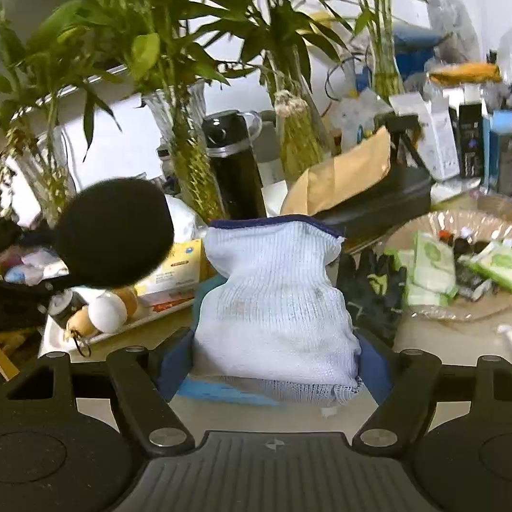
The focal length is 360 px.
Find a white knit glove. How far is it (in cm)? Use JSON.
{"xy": [277, 304], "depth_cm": 12.4}
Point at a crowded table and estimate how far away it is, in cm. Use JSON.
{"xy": [447, 338], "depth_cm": 36.1}
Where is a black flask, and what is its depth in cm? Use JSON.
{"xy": [234, 165], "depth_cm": 47.2}
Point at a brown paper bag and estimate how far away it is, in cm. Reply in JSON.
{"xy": [347, 179], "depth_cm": 50.8}
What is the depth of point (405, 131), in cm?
63.5
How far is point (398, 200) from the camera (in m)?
0.515
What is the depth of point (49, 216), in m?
0.554
